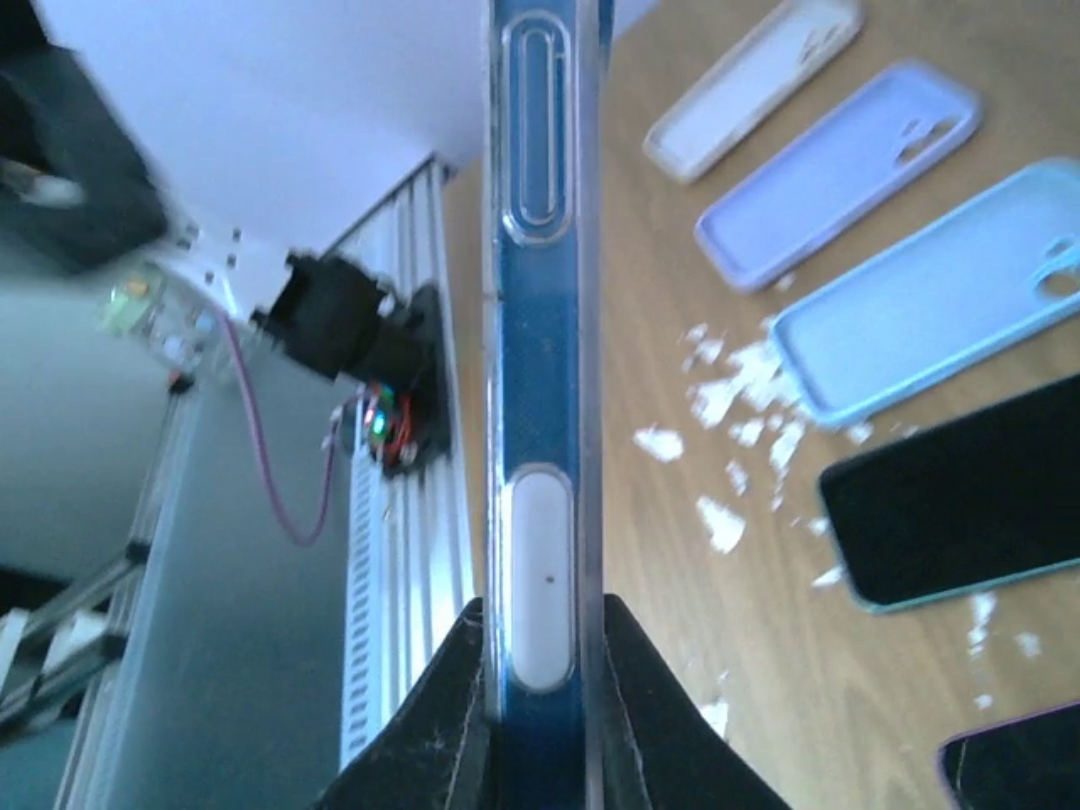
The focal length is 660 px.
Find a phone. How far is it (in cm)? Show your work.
Pixel: (954, 510)
Opposite edges: (946, 423), (995, 586)
Span in pixels = sqrt((995 - 946)^2 + (586 - 423)^2) = 170 px
Actual span: about 7.0 cm
Distance from the camera = focal length * actual span / span in pixels = 660 * 7.0 / 170 = 27.2 cm
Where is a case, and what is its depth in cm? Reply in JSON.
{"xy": [908, 117], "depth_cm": 37.0}
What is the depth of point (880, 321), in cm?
32.9
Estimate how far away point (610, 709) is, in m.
0.065
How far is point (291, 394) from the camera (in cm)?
73.8
